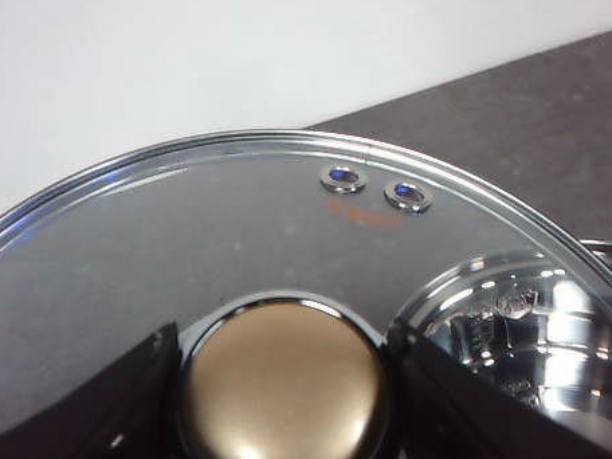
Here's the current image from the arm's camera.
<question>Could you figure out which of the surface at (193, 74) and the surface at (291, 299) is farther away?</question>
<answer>the surface at (193, 74)</answer>
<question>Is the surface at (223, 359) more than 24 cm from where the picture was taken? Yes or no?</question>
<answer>no</answer>
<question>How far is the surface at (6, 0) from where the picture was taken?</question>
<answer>63.5 cm</answer>
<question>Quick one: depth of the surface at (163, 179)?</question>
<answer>20.8 cm</answer>
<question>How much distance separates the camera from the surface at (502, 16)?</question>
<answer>84.5 cm</answer>
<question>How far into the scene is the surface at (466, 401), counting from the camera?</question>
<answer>9.4 cm</answer>
